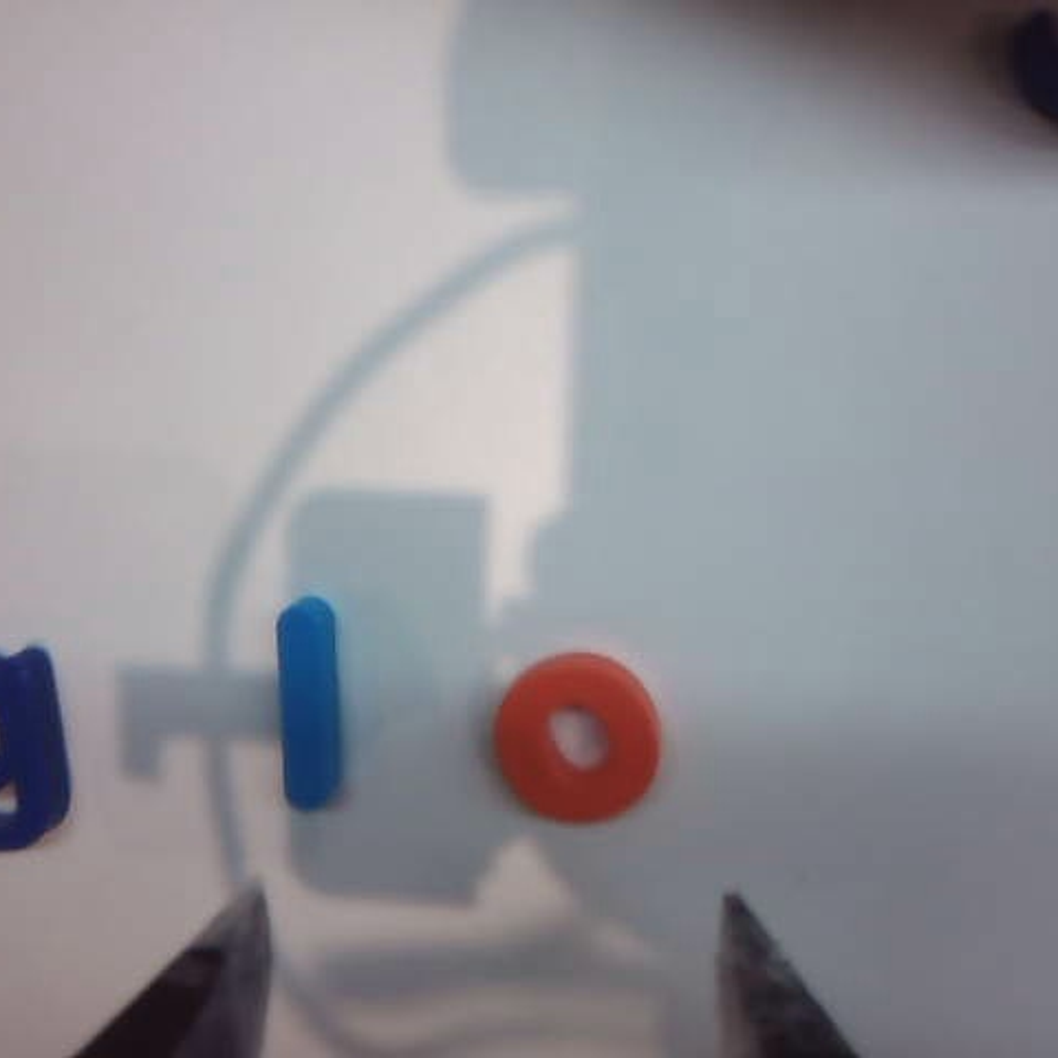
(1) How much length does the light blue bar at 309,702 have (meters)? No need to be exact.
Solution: around 0.03 meters
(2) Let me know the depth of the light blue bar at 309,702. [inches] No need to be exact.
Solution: Somewhere near 6 inches.
